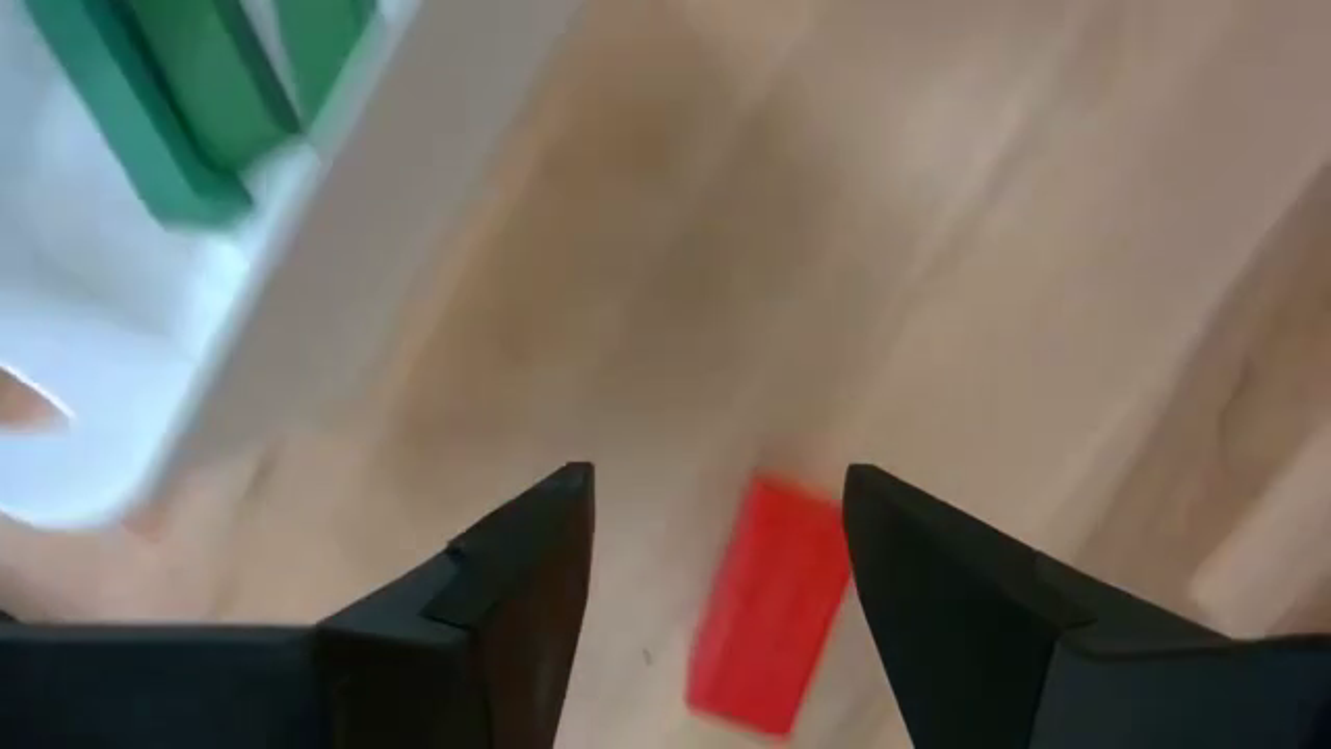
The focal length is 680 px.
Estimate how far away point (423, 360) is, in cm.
20.1
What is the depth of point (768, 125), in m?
0.19
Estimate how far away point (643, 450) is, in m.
0.20
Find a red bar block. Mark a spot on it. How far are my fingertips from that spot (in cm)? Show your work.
Where the fingertips would meet: pixel (732, 498), depth ≈ 11.0 cm
Red bar block: pixel (770, 604), depth ≈ 18.8 cm
Forward = object depth - fingertip depth = 18.8 - 11.0 = 7.8 cm
Right of the fingertips ≈ 1.8 cm
Down from the fingertips ≈ 4.4 cm
Total distance = √(forward² + right² + down²) = √(7.8² + 1.8² + 4.4²) = 9.1 cm
